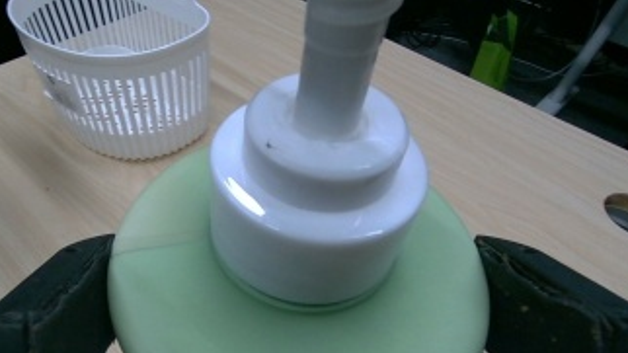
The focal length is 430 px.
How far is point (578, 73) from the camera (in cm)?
139.3
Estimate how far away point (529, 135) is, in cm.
40.8
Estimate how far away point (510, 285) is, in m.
0.078
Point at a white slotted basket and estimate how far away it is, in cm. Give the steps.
Location: (117, 94)
Edges: (41, 78), (207, 78)
Size in the image = 207 − 41 = 166 px
Physical size ≈ 12.5 cm
Depth = focal length × physical size ÷ size in the image = 430 × 12.5 ÷ 166 = 32.4 cm
